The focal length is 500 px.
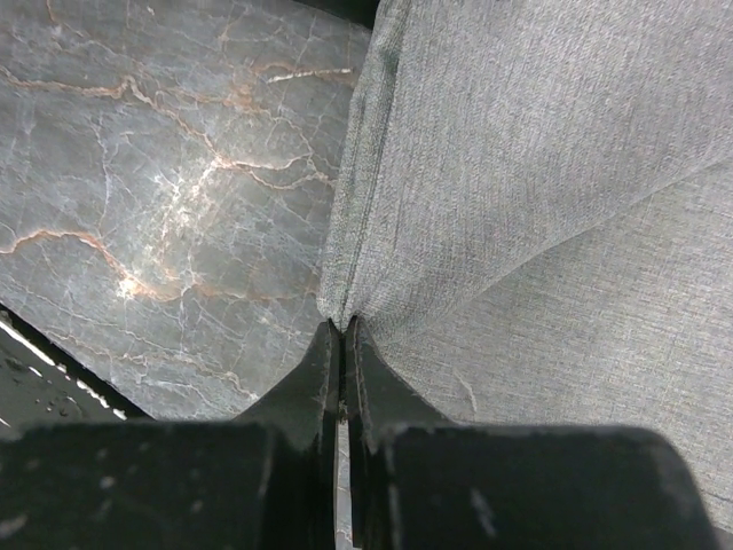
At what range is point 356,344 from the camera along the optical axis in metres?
0.12

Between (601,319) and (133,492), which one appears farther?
(601,319)

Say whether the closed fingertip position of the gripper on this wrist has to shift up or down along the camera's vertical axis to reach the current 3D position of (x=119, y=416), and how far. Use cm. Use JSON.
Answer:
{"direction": "down", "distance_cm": 4.6}

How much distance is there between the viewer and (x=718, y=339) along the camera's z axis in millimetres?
212

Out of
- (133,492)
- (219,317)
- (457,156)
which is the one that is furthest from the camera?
(219,317)

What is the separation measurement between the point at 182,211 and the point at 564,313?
6.53 inches

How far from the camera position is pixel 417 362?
0.21 metres

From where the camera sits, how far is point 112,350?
0.702 ft

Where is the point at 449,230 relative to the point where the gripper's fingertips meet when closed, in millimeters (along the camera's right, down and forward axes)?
(38, -34, 43)

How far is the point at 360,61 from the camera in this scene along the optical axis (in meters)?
0.20

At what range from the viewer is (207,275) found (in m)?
0.21

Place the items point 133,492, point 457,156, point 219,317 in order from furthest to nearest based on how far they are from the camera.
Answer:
point 219,317
point 457,156
point 133,492

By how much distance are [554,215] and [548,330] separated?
49mm

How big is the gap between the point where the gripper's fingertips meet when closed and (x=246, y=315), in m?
0.08

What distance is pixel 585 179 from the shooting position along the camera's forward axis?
193mm

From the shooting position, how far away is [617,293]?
20.9 centimetres

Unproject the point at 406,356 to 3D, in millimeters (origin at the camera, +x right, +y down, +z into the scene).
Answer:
(17, 35, 214)

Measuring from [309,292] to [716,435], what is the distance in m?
0.19

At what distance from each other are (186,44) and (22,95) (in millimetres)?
72

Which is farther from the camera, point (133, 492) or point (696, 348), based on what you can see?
point (696, 348)

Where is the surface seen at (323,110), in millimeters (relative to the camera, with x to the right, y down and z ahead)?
(-17, -66, 199)

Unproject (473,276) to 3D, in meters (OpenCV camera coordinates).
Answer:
(0.042, 0.001, 0.199)

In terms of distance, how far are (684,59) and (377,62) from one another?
0.12m

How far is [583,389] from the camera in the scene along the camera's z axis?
216 millimetres

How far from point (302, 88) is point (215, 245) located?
7.4cm

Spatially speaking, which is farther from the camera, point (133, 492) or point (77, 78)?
point (77, 78)

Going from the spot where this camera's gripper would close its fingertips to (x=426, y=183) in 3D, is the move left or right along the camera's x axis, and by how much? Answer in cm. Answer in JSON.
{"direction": "right", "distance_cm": 3.0}
